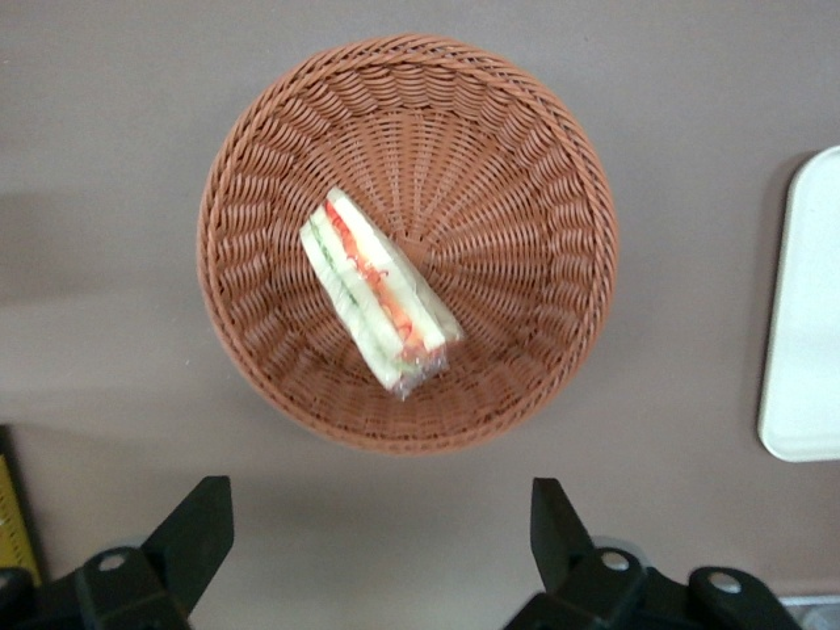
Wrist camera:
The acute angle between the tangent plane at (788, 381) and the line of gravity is 90°.
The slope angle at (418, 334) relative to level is 28°.
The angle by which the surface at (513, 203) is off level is 6°.
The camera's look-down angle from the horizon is 75°.
